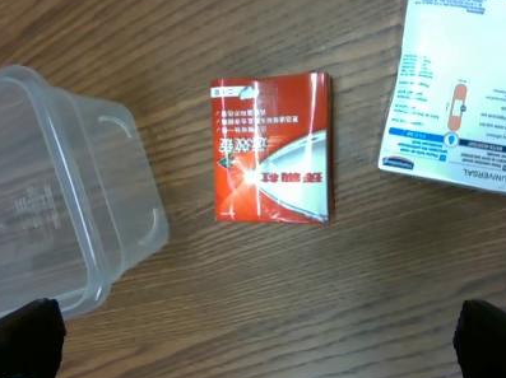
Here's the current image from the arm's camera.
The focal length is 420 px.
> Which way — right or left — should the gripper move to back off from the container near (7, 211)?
right
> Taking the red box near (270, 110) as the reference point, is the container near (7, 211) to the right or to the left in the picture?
left
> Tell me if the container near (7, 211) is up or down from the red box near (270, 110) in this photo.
down
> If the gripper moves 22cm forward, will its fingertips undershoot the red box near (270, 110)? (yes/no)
no
